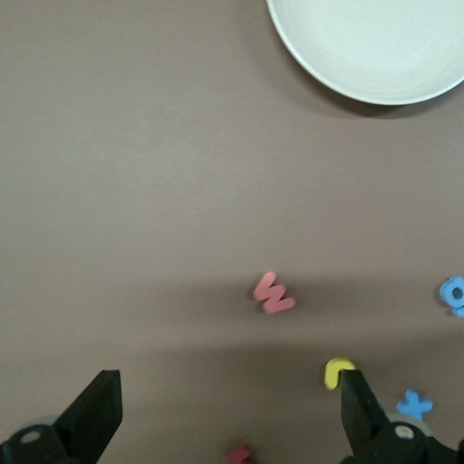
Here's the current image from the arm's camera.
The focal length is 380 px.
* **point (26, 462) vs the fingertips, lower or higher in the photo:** lower
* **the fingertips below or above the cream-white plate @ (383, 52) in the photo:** below
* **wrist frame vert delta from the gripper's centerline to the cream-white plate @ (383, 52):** up: 20 centimeters
